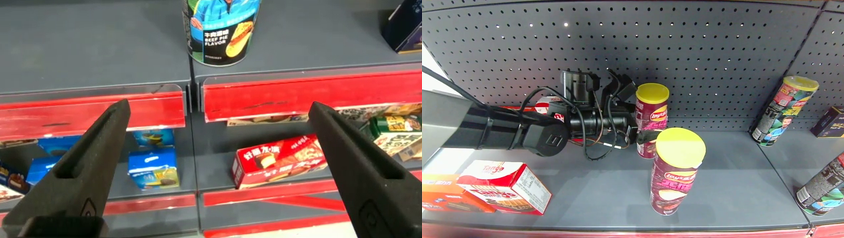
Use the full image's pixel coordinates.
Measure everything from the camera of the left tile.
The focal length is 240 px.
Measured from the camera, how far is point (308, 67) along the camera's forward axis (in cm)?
22.6

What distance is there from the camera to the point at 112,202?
0.519m

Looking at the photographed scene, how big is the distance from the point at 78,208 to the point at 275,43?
0.227 m

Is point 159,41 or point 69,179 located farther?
point 159,41

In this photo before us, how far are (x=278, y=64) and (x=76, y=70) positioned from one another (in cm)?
19.7

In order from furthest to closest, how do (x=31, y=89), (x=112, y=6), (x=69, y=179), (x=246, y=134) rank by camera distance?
(x=246, y=134) → (x=112, y=6) → (x=31, y=89) → (x=69, y=179)

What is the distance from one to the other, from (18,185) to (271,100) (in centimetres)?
53.4

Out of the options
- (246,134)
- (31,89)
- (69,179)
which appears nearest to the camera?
(69,179)

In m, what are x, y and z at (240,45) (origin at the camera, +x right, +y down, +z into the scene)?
(0.026, -0.066, 0.209)

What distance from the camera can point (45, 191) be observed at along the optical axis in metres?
0.069

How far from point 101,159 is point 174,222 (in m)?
0.607

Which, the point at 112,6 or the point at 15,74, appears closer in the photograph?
the point at 15,74

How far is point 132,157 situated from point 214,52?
1.063 feet

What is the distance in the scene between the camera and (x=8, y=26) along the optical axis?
9.96 inches

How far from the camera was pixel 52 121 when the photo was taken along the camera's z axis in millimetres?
222

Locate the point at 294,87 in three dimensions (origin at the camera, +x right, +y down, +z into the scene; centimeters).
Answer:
(8.2, -3.1, 23.4)

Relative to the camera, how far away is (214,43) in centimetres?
20.1

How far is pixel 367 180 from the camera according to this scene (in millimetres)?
83

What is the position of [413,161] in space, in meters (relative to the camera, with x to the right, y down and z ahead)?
(0.503, 0.106, 0.595)

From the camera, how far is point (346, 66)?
0.228 m

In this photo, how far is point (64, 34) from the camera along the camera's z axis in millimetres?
248

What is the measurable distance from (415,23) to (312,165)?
0.364 meters

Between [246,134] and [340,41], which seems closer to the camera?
[340,41]
